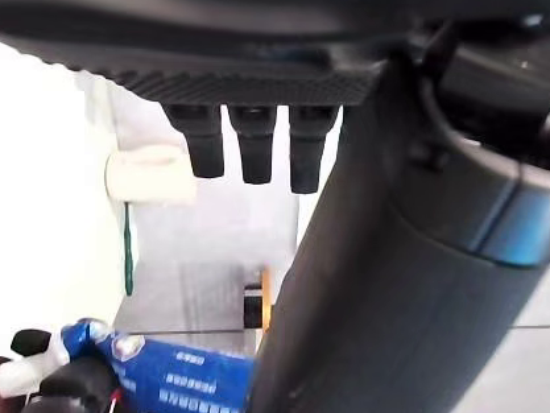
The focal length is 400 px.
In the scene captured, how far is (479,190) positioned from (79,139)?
62.8cm

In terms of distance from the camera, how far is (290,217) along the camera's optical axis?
0.765m

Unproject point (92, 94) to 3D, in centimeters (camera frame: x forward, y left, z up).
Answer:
(62.9, 27.4, 16.9)

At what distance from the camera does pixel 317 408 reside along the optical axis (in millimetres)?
77

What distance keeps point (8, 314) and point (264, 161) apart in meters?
0.388

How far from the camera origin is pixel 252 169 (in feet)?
0.518

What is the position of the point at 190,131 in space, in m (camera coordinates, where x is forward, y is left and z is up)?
(0.132, 0.027, 0.024)

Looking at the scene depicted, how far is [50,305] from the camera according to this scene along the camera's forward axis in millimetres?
500

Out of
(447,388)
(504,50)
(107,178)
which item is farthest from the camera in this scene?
(107,178)

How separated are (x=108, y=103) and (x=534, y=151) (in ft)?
2.210

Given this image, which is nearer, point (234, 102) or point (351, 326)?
point (351, 326)

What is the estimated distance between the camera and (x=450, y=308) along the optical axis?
2.23 inches

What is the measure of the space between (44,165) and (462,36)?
0.539m

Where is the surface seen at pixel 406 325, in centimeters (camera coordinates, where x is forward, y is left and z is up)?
(6.0, -2.0, -1.8)

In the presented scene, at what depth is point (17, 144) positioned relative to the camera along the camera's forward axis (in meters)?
0.443

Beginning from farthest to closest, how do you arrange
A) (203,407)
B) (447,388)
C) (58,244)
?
1. (58,244)
2. (203,407)
3. (447,388)

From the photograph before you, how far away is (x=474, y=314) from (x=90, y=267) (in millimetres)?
665

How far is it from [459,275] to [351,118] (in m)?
0.029

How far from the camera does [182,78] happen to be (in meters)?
0.072

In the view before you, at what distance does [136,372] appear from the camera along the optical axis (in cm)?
19.3

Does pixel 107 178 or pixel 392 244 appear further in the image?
pixel 107 178

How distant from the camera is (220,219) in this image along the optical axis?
0.760m

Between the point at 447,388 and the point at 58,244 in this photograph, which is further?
the point at 58,244
